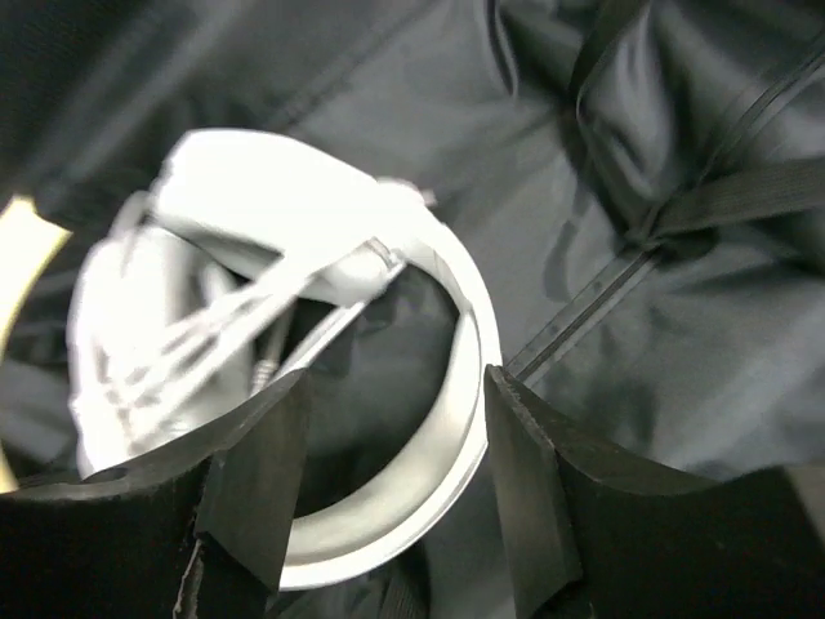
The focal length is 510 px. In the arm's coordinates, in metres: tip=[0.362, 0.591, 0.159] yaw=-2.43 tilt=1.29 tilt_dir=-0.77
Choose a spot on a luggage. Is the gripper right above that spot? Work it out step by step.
Luggage: at (616, 154)
Spot straight below the gripper: (448, 417)
Error right in the picture ≈ 0.082 m
Error up in the picture ≈ 0.124 m
Picture right, in the arm's axes = (cos(yaw), sin(yaw)) = (cos(-2.43), sin(-2.43)) = (-0.757, -0.653)
Picture up, in the arm's axes = (-sin(yaw), cos(yaw)) = (0.653, -0.757)
Move = error right × picture right + error up × picture up = 0.082 × (-0.757, -0.653) + 0.124 × (0.653, -0.757) = (0.019, -0.147) m
Goal = tip + move = (0.362, 0.591) + (0.019, -0.147) = (0.381, 0.444) m
Distance to move = √(0.019² + (-0.147)²) = 0.148 m
Lined up (within 0.02 m)? 0.148 ≥ 0.02, so no
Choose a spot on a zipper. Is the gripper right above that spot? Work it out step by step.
Zipper: at (642, 258)
Spot straight below the gripper: (448, 417)
Error right in the picture ≈ 0.087 m
Error up in the picture ≈ 0.076 m
Picture right, in the arm's axes = (cos(yaw), sin(yaw)) = (cos(-2.43), sin(-2.43)) = (-0.757, -0.653)
Picture up, in the arm's axes = (-sin(yaw), cos(yaw)) = (0.653, -0.757)
Move = error right × picture right + error up × picture up = 0.087 × (-0.757, -0.653) + 0.076 × (0.653, -0.757) = (-0.016, -0.114) m
Goal = tip + move = (0.362, 0.591) + (-0.016, -0.114) = (0.346, 0.477) m
Distance to move = √((-0.016)² + (-0.114)²) = 0.115 m
Lined up (within 0.02 m)? 0.115 ≥ 0.02, so no
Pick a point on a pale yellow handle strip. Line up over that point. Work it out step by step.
Pale yellow handle strip: at (30, 239)
Spot straight below the gripper: (448, 417)
Error right in the picture ≈ -0.201 m
Error up in the picture ≈ 0.095 m
Picture right, in the arm's axes = (cos(yaw), sin(yaw)) = (cos(-2.43), sin(-2.43)) = (-0.757, -0.653)
Picture up, in the arm's axes = (-sin(yaw), cos(yaw)) = (0.653, -0.757)
Move = error right × picture right + error up × picture up = -0.201 × (-0.757, -0.653) + 0.095 × (0.653, -0.757) = (0.214, 0.059) m
Goal = tip + move = (0.362, 0.591) + (0.214, 0.059) = (0.576, 0.650) m
Distance to move = √(0.214² + 0.059²) = 0.222 m
Lined up before the move (within 0.02 m)? 0.222 ≥ 0.02, so no
